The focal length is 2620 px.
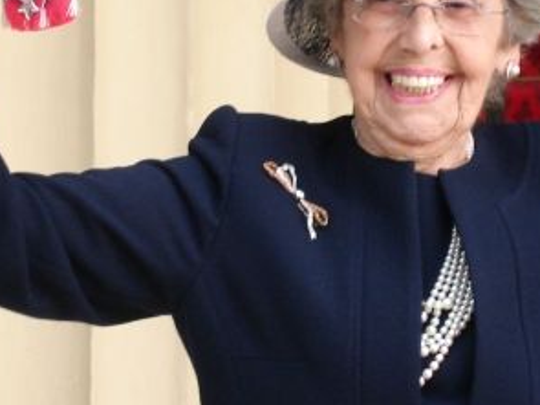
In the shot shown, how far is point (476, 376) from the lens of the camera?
2223 mm

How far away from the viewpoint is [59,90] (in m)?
3.39

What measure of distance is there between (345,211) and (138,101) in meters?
1.14

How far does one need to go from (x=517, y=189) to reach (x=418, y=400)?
25 cm

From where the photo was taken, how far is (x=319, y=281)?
2.25 m

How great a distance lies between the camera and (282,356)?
7.34 feet

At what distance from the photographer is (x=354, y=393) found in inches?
87.0

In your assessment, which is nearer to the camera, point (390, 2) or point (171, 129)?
point (390, 2)

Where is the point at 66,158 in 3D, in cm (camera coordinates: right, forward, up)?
(-26, 340, 6)

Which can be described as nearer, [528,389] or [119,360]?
[528,389]

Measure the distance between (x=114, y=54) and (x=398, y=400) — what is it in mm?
1283

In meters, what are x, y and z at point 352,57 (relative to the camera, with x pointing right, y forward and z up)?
(0.07, 2.30, 0.13)

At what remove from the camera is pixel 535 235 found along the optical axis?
7.64 feet

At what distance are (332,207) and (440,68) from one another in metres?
0.16

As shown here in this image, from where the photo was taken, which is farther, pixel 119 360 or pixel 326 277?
pixel 119 360

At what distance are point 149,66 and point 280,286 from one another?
1.22 meters

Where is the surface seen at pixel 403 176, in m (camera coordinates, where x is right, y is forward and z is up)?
(0.12, 2.31, 0.02)

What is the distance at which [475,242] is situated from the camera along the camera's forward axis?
7.52ft

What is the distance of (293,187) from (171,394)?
1.21 metres

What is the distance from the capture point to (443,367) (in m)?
2.25

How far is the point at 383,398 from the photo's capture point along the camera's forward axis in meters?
2.21
